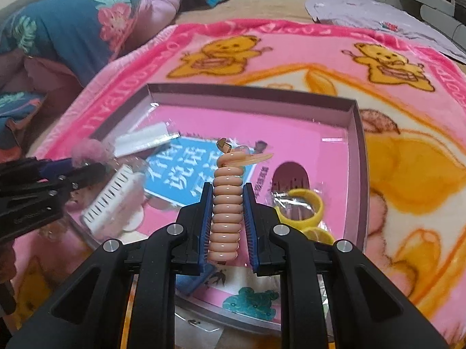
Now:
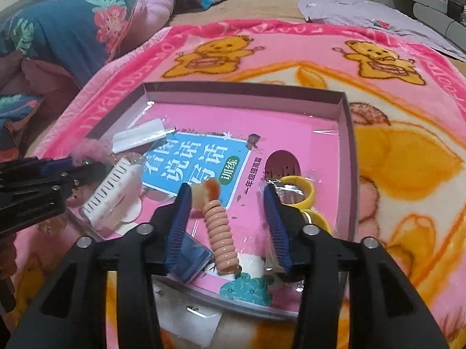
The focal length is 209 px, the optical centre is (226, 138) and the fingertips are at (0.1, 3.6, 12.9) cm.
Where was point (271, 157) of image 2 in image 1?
[279, 168]
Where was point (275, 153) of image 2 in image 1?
[283, 165]
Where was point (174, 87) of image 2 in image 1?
[179, 88]
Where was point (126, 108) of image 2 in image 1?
[130, 109]
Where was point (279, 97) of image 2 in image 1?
[287, 102]
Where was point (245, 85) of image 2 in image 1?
[253, 88]
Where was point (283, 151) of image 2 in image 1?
[292, 162]
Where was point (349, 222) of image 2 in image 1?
[357, 237]
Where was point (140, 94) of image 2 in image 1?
[144, 95]
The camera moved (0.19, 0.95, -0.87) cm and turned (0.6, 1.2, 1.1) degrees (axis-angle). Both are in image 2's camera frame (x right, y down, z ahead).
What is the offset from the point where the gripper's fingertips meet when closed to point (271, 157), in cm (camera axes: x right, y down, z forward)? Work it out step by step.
Match in image 1: (279, 168)
Lens distortion: small
With the camera's turn undone = (279, 168) rotated by (-0.6, -1.2, -1.1) degrees = (275, 169)
Parallax in y = 169 − 157 = 12 px
Pixels from centre = 169 − 138 = 31 px
Depth = (focal length × move down − pixels from centre × move ahead) / parallax = (209 × 0.95 − 31 × (-0.87)) / 12 = (198.55 − (-26.97)) / 12 = 225.52 / 12 = 18.8 cm
Right of the camera = (x − centre x) × depth / focal length = (271 − 226) × 18.8 / 209 = 4.0 cm
Down from the camera = (y − centre y) × depth / focal length = (157 − 138) × 18.8 / 209 = 1.7 cm
Offset = (right, down, depth) − fingertips = (4.0, 1.7, 18.8) − (0.1, 3.6, 12.9) = (3.9, -1.9, 5.9) cm
Between the fingers? no
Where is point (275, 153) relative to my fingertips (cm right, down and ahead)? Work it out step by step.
Match in image 1: (283, 165)
Lens distortion: small
With the camera's turn undone = (283, 165) rotated by (-0.6, -1.2, -1.1) degrees = (279, 166)
Parallax in y = 166 − 153 = 13 px
Pixels from centre = 166 − 138 = 28 px
Depth = (focal length × move down − pixels from centre × move ahead) / parallax = (209 × 0.95 − 28 × (-0.87)) / 13 = (198.55 − (-24.36)) / 13 = 222.91 / 13 = 17.1 cm
Right of the camera = (x − centre x) × depth / focal length = (275 − 226) × 17.1 / 209 = 4.0 cm
Down from the camera = (y − centre y) × depth / focal length = (153 − 138) × 17.1 / 209 = 1.2 cm
Offset = (right, down, depth) − fingertips = (4.0, 1.2, 17.1) − (0.1, 3.6, 12.9) = (3.9, -2.4, 4.2) cm
Between the fingers? no
